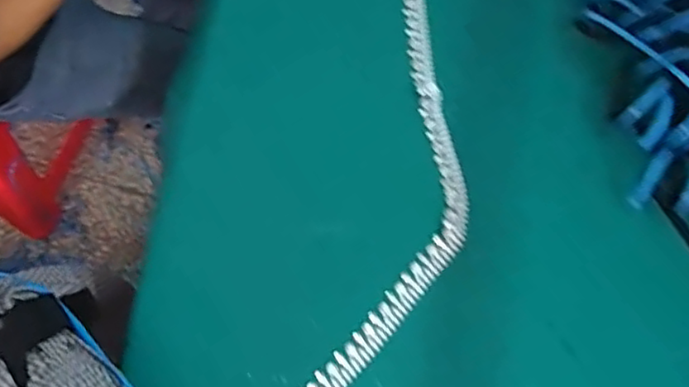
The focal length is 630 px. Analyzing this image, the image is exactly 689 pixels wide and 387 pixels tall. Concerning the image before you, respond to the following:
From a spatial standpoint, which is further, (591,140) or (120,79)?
(120,79)

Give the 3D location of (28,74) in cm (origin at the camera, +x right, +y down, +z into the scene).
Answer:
(-40.3, -15.0, 73.5)

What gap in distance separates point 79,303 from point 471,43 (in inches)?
20.25

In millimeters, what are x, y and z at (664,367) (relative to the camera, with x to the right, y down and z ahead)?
(265, 144, 660)

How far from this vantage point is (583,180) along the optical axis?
69.2cm

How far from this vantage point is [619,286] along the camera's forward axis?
67.9 centimetres

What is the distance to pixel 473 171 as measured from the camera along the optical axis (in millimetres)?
747

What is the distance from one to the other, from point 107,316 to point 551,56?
550mm

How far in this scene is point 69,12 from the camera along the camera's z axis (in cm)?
76.1

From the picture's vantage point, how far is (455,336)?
62.5cm

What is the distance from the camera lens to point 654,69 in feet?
2.15

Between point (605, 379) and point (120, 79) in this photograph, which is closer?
point (605, 379)

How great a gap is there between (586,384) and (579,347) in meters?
0.03

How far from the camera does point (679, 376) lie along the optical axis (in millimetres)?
657

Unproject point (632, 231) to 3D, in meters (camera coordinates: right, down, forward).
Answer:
(0.256, 0.029, 0.679)

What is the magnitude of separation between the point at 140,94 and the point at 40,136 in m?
0.57

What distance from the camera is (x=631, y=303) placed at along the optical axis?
675 mm

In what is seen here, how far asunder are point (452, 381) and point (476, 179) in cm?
23.0

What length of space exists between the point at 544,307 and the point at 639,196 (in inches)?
5.24

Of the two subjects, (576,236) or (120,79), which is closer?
(576,236)

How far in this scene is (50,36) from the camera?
2.379ft
